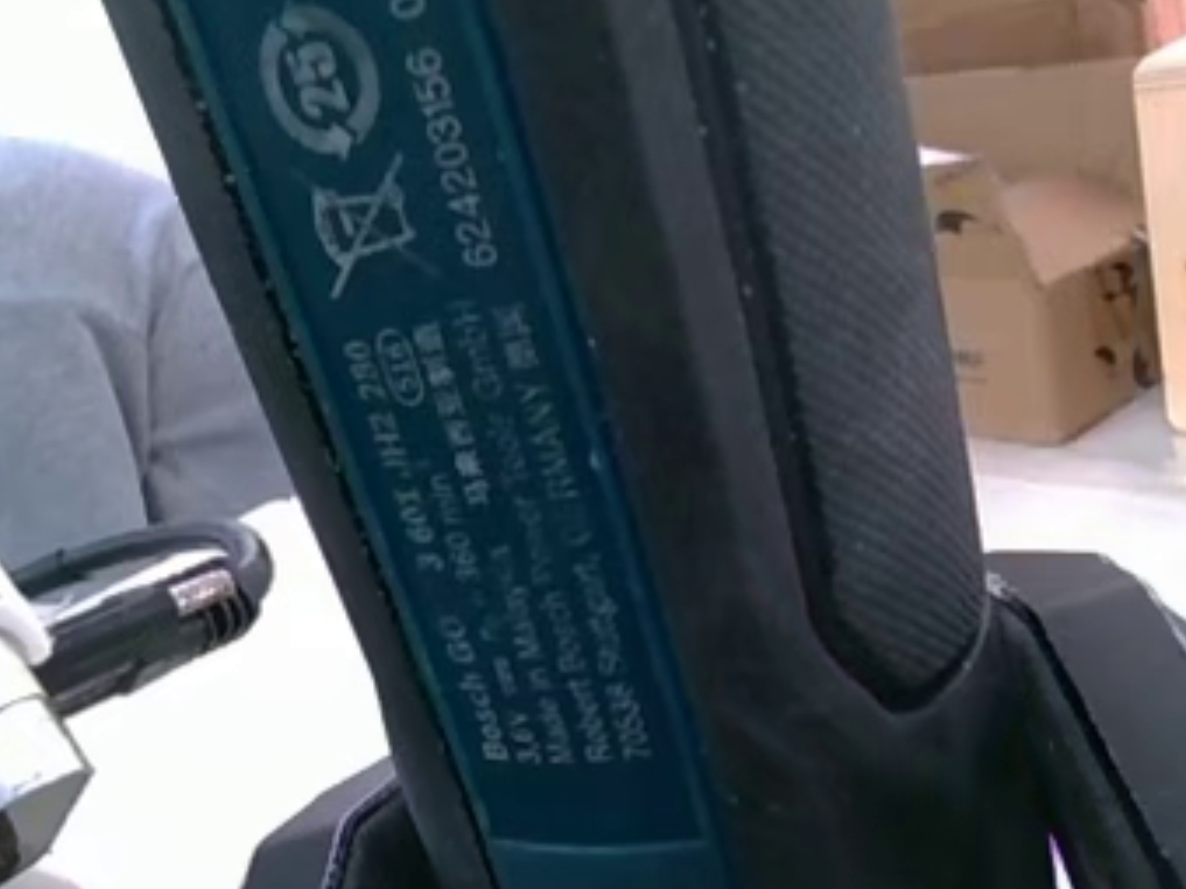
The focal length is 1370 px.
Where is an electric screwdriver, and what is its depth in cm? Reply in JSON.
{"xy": [523, 85], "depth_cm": 5.5}
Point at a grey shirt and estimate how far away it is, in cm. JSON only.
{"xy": [61, 362], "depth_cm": 86.4}
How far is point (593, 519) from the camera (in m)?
0.060
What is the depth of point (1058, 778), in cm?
7.1
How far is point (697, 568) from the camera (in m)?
0.061
